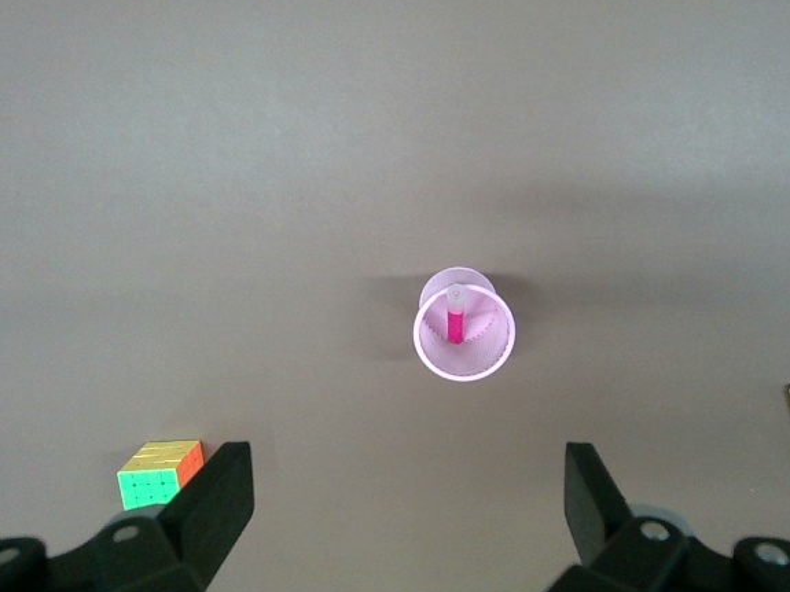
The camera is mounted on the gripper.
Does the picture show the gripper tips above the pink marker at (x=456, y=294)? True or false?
False.
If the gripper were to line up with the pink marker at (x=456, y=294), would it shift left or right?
Going by the photo, right.
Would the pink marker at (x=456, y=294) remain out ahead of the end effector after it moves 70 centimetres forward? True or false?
false
